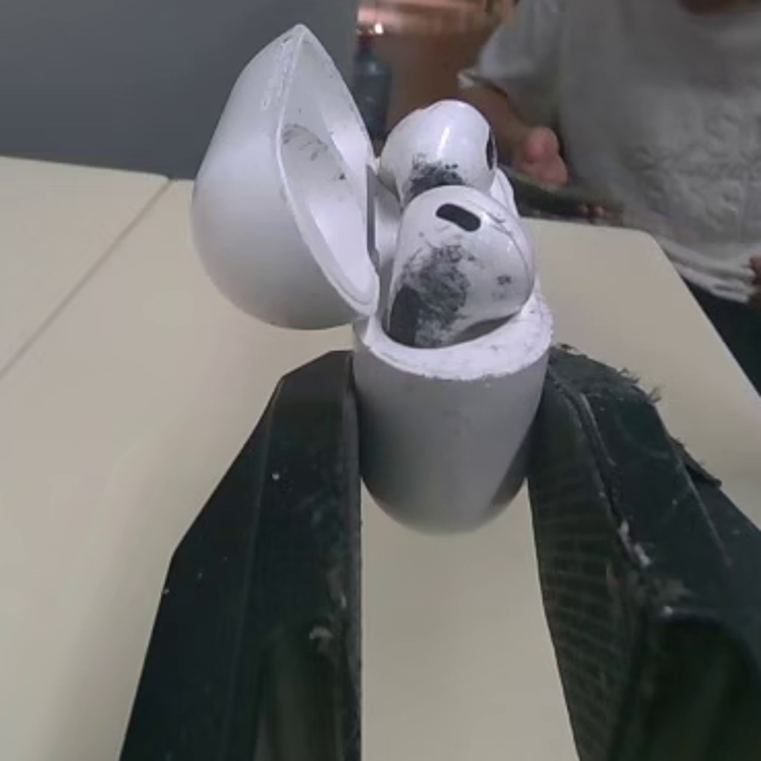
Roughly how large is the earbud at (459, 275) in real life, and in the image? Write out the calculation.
True span ≈ 1.5 cm
Edge pixels: (459, 186), (459, 341)
Apparent span = 341 − 186 = 155 px
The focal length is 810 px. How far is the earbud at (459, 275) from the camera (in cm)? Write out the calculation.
Depth = focal length × true span ÷ apparent span = 810 × 1.5 ÷ 155 = 7.8 cm
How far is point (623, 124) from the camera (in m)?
0.941
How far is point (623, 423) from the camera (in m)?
0.073
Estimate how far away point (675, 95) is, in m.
0.926
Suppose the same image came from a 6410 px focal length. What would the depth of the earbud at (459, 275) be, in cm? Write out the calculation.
Depth = focal length × true span ÷ apparent span = 6410 × 1.5 ÷ 155 = 62.0 cm
